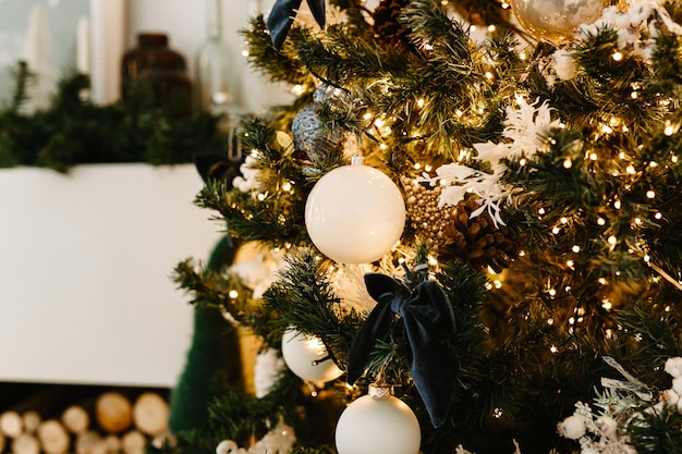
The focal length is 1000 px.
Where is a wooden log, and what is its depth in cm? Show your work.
Position in the image: (150, 414)
Edges: (146, 392), (155, 436)
Span in the image = √((155 - 146)² + (436 - 392)²) = 45 px
Physical span ≈ 7.0 cm
Distance from the camera = focal length · physical span / span in the image = 1000 · 7.0 / 45 = 155.6 cm
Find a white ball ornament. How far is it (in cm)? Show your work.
Position in the image: (355, 213)
Edges: (327, 256), (382, 173)
Span in the image = √((382 - 327)² + (256 - 173)²) = 100 px
Physical span ≈ 9.2 cm
Distance from the camera = focal length · physical span / span in the image = 1000 · 9.2 / 100 = 92.0 cm
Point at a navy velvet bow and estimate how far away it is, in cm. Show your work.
Position in the image: (418, 335)
Edges: (382, 274), (445, 419)
Span in the image = √((445 - 382)² + (419 - 274)²) = 158 px
Physical span ≈ 13.7 cm
Distance from the camera = focal length · physical span / span in the image = 1000 · 13.7 / 158 = 86.7 cm
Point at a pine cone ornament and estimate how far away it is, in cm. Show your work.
Position in the image: (478, 238)
Edges: (450, 221), (512, 260)
Span in the image = √((512 - 450)² + (260 - 221)²) = 73 px
Physical span ≈ 7.0 cm
Distance from the camera = focal length · physical span / span in the image = 1000 · 7.0 / 73 = 95.9 cm
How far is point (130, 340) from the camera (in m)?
1.471
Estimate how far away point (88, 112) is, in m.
1.465
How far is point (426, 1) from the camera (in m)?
0.921
